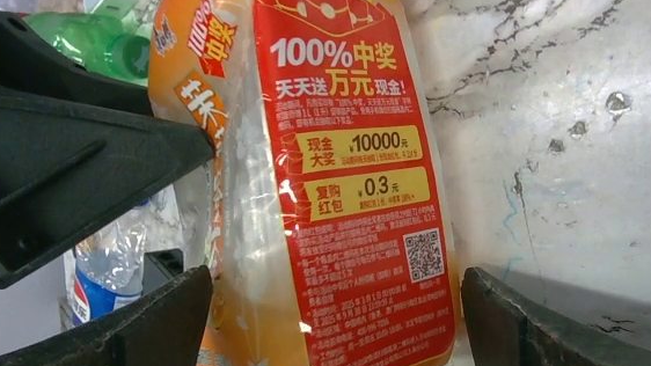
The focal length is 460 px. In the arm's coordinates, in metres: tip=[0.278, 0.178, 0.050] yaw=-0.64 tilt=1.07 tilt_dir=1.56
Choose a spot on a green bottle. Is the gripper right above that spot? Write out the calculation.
Green bottle: at (94, 41)
Spot straight below the gripper: (339, 278)
Error right in the image ≈ -0.259 m
Error up in the image ≈ 0.137 m
Image right, in the arm's axes = (cos(yaw), sin(yaw)) = (cos(-0.64), sin(-0.64)) = (0.802, -0.597)
Image up, in the arm's axes = (-sin(yaw), cos(yaw)) = (0.597, 0.802)
Move = error right * image right + error up * image up = -0.259 * (0.802, -0.597) + 0.137 * (0.597, 0.802) = (-0.126, 0.264) m
Goal = tip + move = (0.278, 0.178) + (-0.126, 0.264) = (0.152, 0.442) m
Distance to move = sqrt((-0.126)^2 + 0.264^2) = 0.293 m
Lined up (within 0.02 m)? 0.293 >= 0.02, so no
